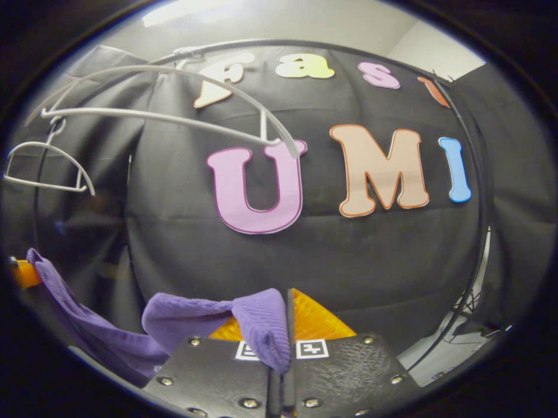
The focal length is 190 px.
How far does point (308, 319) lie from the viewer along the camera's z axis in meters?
0.091

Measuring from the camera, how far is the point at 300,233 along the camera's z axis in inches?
19.64

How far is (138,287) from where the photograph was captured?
0.421m

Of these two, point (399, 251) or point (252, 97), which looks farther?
point (252, 97)

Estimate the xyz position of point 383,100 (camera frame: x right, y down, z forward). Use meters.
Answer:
(0.392, -0.473, 0.504)

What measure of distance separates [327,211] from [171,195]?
0.466m

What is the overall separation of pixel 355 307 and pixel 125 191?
847mm

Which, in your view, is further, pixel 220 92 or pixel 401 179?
pixel 220 92

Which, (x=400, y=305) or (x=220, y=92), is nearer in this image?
(x=400, y=305)

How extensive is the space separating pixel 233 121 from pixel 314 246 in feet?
1.660

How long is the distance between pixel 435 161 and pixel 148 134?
3.419 feet

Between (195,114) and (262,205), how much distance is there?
0.465 m

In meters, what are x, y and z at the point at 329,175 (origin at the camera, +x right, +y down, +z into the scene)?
(0.138, -0.107, 0.489)

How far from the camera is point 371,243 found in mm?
480

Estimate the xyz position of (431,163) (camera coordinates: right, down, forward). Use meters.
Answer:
(0.541, -0.190, 0.475)

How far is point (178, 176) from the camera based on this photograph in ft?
1.684

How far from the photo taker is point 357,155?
469 millimetres

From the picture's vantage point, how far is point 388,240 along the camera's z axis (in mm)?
477

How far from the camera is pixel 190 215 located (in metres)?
0.505

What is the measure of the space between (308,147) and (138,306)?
2.615 ft

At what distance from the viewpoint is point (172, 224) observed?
1.591 feet
